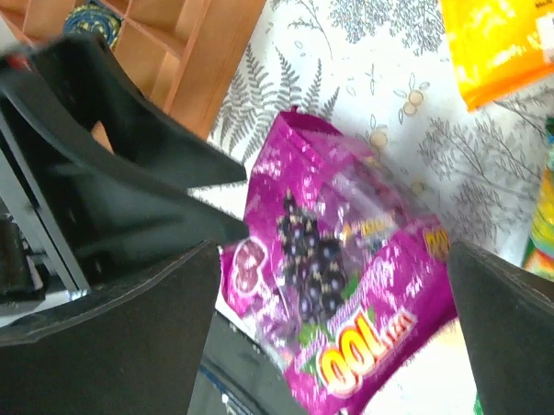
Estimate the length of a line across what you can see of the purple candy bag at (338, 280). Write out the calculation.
Actual size: about 13.6 cm
Opposite edges: (249, 191), (412, 353)
Size in pixels = sqrt((412 - 249)^2 + (353 - 191)^2) = 230 px
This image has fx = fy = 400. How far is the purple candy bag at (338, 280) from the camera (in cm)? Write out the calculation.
Depth = focal length * actual size / size in pixels = 400 * 13.6 / 230 = 23.7 cm
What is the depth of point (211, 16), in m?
0.286
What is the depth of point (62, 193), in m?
0.167
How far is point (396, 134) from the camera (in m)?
0.264
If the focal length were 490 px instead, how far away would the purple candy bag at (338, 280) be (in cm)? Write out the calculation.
Depth = focal length * actual size / size in pixels = 490 * 13.6 / 230 = 29.0 cm
